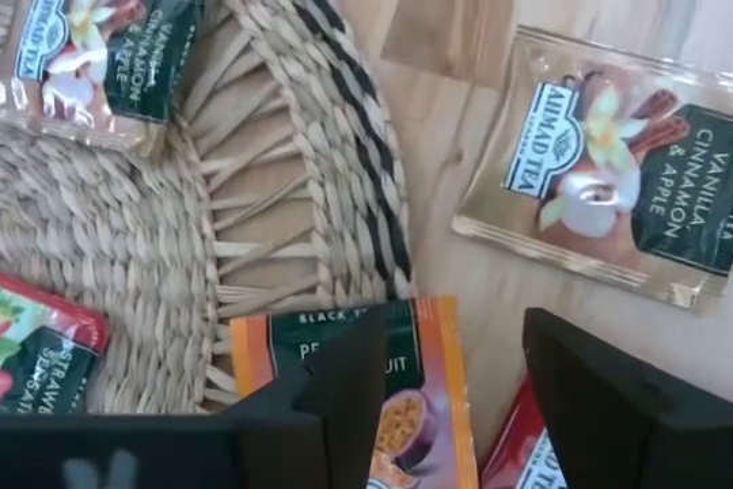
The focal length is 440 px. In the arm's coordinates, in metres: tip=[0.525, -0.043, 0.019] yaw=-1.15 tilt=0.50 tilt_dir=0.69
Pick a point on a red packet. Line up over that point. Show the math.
Red packet: pixel (517, 448)
Going straight down, the gripper lands at: (459, 318)
Offset right in the image ≈ 0.017 m
Offset up in the image ≈ -0.038 m
Image right, in the arm's axes = (cos(yaw), sin(yaw)) = (cos(-1.15), sin(-1.15)) = (0.408, -0.913)
Image up, in the arm's axes = (-sin(yaw), cos(yaw)) = (0.913, 0.408)
Move = offset right × image right + offset up × image up = 0.017 × (0.408, -0.913) + (-0.038) × (0.913, 0.408) = (-0.028, -0.031) m
Target = tip + move = (0.525, -0.043) + (-0.028, -0.031) = (0.497, -0.074) m
Length of the move = √((-0.028)² + (-0.031)²) = 0.042 m
Lined up to begin with (within 0.02 m)? 0.042 ≥ 0.02, so no
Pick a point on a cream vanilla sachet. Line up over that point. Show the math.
Cream vanilla sachet: pixel (627, 169)
Going straight down, the gripper lands at: (459, 318)
Offset right in the image ≈ 0.049 m
Offset up in the image ≈ 0.043 m
Image right, in the arm's axes = (cos(yaw), sin(yaw)) = (cos(-1.15), sin(-1.15)) = (0.408, -0.913)
Image up, in the arm's axes = (-sin(yaw), cos(yaw)) = (0.913, 0.408)
Move = offset right × image right + offset up × image up = 0.049 × (0.408, -0.913) + 0.043 × (0.913, 0.408) = (0.059, -0.027) m
Target = tip + move = (0.525, -0.043) + (0.059, -0.027) = (0.584, -0.070) m
Length of the move = √(0.059² + (-0.027)²) = 0.065 m
Lined up to begin with (within 0.02 m)? 0.065 ≥ 0.02, so no
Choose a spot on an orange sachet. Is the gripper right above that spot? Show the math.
Orange sachet: pixel (411, 387)
Going straight down, the gripper lands at: (459, 318)
Offset right in the image ≈ -0.013 m
Offset up in the image ≈ -0.020 m
Image right, in the arm's axes = (cos(yaw), sin(yaw)) = (cos(-1.15), sin(-1.15)) = (0.408, -0.913)
Image up, in the arm's axes = (-sin(yaw), cos(yaw)) = (0.913, 0.408)
Move = offset right × image right + offset up × image up = -0.013 × (0.408, -0.913) + (-0.020) × (0.913, 0.408) = (-0.024, 0.004) m
Target = tip + move = (0.525, -0.043) + (-0.024, 0.004) = (0.501, -0.039) m
Length of the move = √((-0.024)² + 0.004²) = 0.024 m
Lined up (within 0.02 m)? 0.024 ≥ 0.02, so no
